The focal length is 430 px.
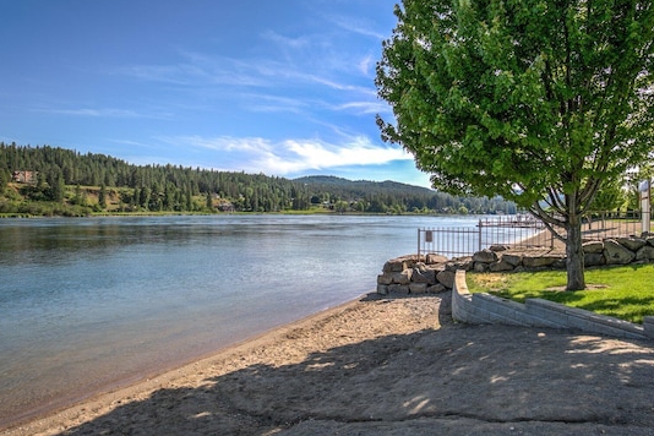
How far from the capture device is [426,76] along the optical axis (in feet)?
28.5

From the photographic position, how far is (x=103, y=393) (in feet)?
27.9

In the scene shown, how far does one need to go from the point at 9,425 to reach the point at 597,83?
1299 cm

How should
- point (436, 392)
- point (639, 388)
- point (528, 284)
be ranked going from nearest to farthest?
point (639, 388) → point (436, 392) → point (528, 284)

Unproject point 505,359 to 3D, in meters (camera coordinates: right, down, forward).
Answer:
(2.68, 2.12, 6.40)

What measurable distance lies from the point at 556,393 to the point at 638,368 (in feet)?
4.39

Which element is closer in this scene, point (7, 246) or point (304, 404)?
point (304, 404)

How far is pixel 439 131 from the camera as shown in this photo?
8.39 m

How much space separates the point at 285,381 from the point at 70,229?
78.8 metres

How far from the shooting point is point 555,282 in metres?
11.5

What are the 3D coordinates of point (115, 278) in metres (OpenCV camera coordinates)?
(-11.55, 3.31, 23.60)

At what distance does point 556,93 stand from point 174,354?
10.8 meters

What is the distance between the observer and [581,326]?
292 inches

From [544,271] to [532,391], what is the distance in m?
10.1

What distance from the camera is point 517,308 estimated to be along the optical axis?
8.71m

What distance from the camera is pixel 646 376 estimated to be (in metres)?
4.85

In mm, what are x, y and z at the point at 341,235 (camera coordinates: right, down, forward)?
(2065, 2524, 61168)

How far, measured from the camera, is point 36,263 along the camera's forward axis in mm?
29562

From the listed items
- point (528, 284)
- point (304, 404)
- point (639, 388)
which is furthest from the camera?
point (528, 284)

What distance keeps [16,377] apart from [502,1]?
1299 centimetres

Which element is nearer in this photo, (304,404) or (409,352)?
(304,404)

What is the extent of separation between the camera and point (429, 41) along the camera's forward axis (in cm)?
994

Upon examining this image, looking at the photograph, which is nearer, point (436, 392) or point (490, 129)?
point (436, 392)
